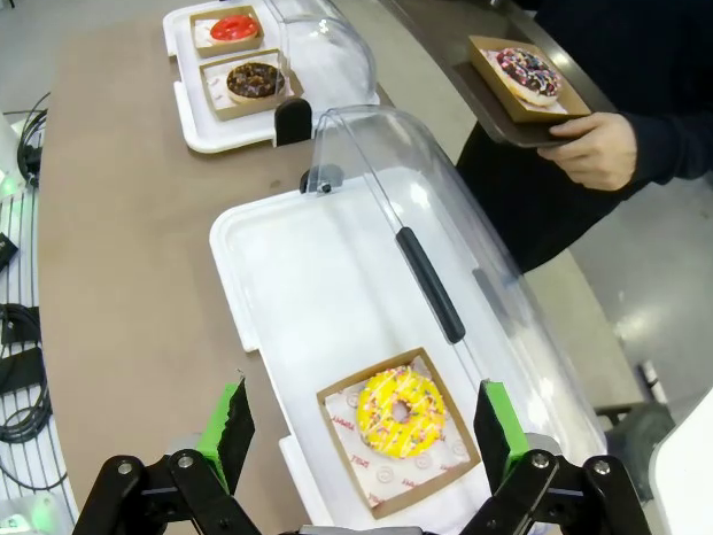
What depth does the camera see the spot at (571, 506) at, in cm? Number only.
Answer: 8.7
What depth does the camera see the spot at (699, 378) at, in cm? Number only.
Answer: 157.3
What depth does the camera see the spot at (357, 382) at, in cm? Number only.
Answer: 43.5
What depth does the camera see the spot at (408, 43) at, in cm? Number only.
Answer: 227.0
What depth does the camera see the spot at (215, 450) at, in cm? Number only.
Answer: 10.5
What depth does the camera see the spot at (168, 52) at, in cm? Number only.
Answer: 66.7
